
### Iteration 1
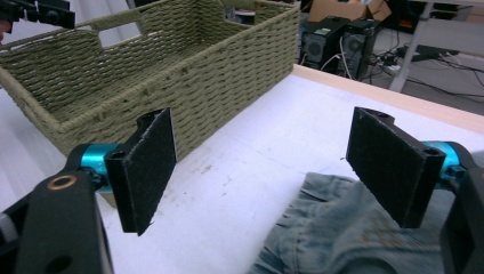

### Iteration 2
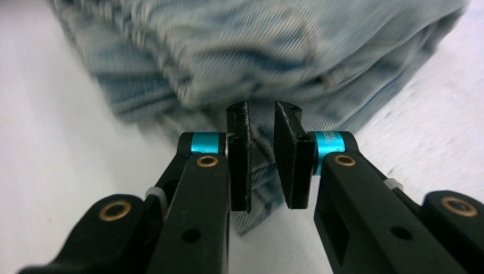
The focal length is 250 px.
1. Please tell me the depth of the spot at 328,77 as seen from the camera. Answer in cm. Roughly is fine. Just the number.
11
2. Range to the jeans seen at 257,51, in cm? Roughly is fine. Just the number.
9
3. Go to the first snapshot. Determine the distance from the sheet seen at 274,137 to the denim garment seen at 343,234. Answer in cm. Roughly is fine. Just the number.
20
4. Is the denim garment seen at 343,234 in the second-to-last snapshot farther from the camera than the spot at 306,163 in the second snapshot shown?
Yes
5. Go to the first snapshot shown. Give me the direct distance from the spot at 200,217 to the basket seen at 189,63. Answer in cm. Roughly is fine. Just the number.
16
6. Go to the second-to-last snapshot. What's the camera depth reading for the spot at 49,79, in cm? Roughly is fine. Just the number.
38
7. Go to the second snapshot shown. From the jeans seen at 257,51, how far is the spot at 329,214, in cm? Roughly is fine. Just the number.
6
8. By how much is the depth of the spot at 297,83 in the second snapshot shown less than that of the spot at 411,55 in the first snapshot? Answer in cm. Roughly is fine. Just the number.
140
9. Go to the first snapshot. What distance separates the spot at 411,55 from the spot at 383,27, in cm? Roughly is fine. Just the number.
114
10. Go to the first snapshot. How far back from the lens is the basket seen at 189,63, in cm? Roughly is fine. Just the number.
26
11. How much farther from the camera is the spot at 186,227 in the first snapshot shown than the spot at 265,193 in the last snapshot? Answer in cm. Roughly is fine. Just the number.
14
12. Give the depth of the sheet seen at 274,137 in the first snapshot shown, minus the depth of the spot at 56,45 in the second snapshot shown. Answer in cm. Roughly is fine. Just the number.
16
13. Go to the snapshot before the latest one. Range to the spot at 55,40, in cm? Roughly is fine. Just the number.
37
